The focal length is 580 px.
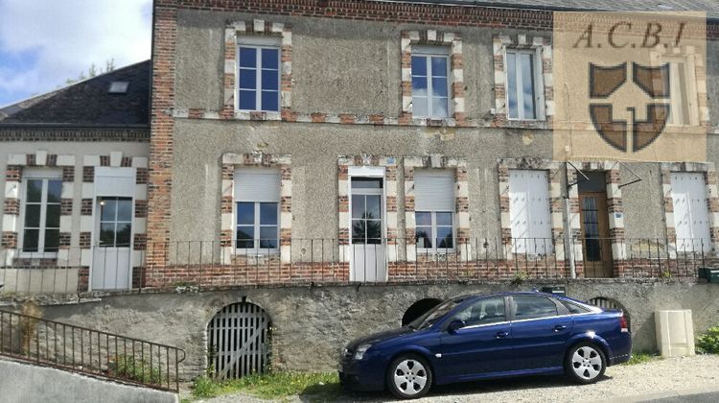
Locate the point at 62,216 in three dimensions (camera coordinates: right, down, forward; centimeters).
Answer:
(-618, 31, 1211)

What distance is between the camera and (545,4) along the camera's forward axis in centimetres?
1376

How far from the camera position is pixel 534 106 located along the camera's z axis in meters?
13.5

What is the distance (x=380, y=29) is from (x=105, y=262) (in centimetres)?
774

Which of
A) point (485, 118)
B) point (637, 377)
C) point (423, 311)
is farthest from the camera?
point (485, 118)

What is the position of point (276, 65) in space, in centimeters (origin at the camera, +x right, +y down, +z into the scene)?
(-181, -296, 1271)

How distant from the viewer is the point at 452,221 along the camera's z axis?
41.7 ft

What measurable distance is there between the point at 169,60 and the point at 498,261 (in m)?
8.16

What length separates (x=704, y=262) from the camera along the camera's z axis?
43.3 ft

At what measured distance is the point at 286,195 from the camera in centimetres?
1198

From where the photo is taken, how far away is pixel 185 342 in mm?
9664

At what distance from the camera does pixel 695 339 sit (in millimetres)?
10977

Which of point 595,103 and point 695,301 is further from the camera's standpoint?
point 595,103

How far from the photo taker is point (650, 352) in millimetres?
10828

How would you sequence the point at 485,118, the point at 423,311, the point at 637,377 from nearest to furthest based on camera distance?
the point at 637,377, the point at 423,311, the point at 485,118

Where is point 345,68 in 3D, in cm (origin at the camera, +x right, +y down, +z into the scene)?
(-30, -291, 1276)

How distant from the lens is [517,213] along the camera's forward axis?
12.9 m

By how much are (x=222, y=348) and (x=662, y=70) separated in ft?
39.0

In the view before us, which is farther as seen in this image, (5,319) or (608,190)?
(608,190)

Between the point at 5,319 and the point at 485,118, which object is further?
the point at 485,118

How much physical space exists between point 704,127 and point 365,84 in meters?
8.13

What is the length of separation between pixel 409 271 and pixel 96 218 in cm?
673

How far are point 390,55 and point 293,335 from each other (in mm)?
6559
